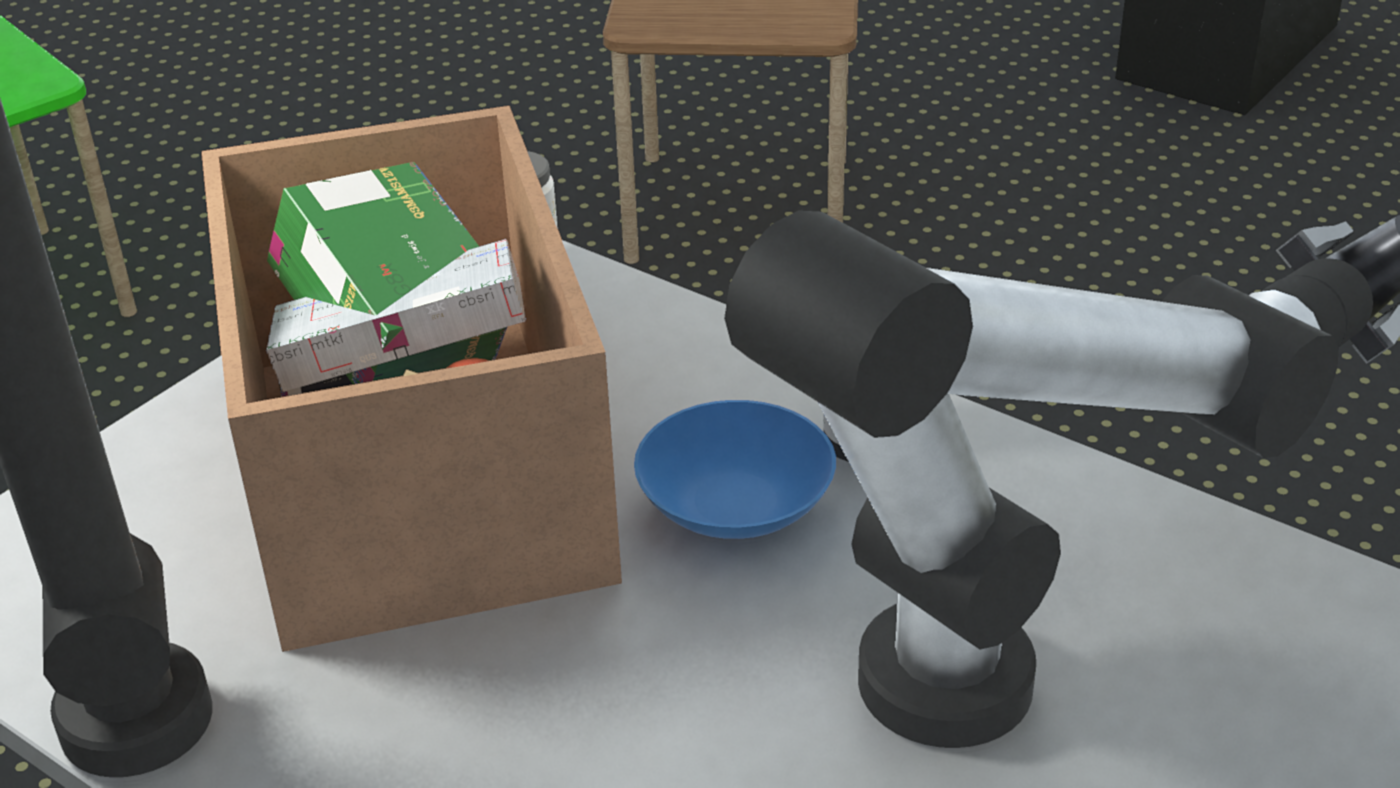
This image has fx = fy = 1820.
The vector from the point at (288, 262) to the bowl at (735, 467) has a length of 0.40 metres.
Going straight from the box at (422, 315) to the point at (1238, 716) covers 0.65 metres.
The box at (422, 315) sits 1.34 metres from the camera.
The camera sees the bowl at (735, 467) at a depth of 1.50 metres.
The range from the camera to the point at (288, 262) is 1.43 metres.
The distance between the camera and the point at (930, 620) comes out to 1.22 metres.
